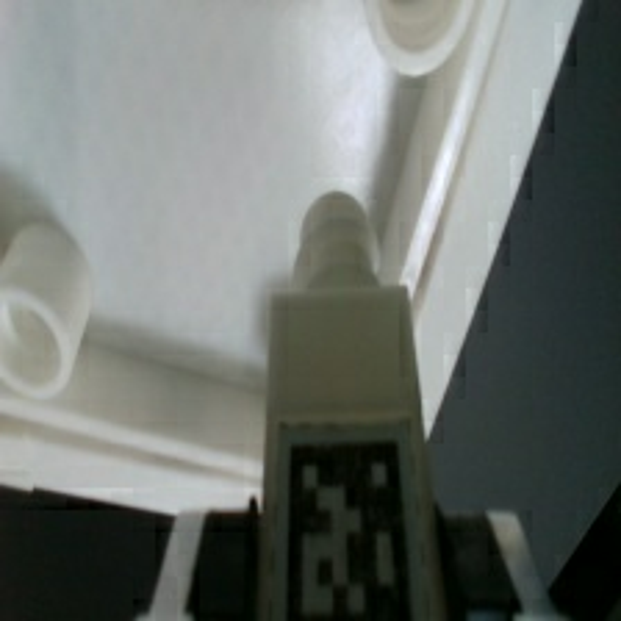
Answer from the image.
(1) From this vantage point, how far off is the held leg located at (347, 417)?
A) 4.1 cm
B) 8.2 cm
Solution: B
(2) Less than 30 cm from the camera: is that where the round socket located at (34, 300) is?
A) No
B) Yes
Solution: B
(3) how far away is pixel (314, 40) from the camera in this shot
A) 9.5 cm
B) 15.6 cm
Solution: B
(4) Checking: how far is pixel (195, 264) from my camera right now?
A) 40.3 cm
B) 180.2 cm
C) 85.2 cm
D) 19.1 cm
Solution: D
